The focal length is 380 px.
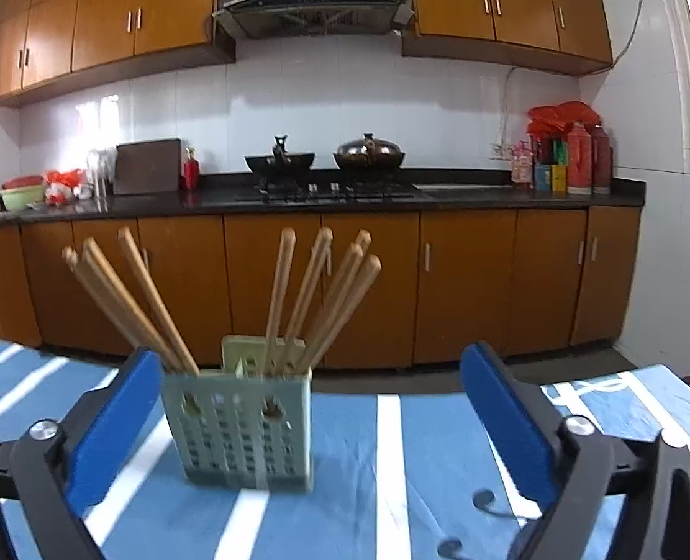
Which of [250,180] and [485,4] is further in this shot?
[250,180]

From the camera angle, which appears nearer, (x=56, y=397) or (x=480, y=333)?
(x=56, y=397)

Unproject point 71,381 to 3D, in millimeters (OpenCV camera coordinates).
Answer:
(-405, 167, 457)

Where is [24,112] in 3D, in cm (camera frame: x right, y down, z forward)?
(-215.5, -107.6, 172.1)

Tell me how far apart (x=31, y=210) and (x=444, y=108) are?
2272mm

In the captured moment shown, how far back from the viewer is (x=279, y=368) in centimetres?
28.7

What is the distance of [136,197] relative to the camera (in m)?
1.683

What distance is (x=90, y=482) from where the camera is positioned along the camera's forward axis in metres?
0.063

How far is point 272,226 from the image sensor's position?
55.85 inches

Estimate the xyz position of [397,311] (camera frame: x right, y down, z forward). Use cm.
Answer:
(21.0, 12.7, 153.7)

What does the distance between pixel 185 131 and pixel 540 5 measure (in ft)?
6.459

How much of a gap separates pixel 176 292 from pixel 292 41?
1.382 metres

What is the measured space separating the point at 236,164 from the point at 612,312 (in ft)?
6.792

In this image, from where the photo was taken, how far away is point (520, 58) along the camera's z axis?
1589mm

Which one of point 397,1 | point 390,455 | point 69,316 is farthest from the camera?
point 69,316

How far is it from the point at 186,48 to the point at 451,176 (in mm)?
1461

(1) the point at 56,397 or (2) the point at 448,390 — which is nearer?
(1) the point at 56,397

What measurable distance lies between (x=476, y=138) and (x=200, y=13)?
1511 millimetres

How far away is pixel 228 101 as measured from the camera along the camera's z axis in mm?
1781

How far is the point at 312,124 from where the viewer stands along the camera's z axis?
6.004 feet

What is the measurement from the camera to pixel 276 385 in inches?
11.28

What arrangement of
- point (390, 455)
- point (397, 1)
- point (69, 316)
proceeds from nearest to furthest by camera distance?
point (390, 455)
point (397, 1)
point (69, 316)

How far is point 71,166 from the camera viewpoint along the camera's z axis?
184.7 centimetres
